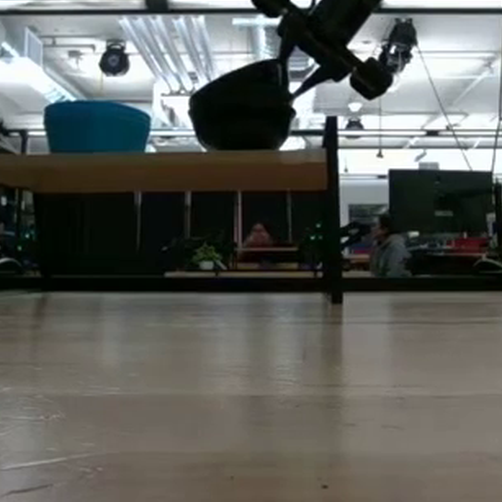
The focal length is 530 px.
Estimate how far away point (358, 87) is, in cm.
64.7
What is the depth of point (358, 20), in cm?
60.0
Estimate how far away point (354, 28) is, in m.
0.601
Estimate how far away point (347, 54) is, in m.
0.602
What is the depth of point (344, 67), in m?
0.589
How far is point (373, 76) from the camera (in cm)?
59.2
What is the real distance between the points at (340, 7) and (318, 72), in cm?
7.5
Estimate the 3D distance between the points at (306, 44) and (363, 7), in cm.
10.2
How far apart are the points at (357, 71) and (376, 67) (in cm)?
3.1
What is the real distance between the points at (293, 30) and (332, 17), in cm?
4.6
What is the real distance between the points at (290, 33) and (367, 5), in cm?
9.2
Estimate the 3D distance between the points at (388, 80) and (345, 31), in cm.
7.2
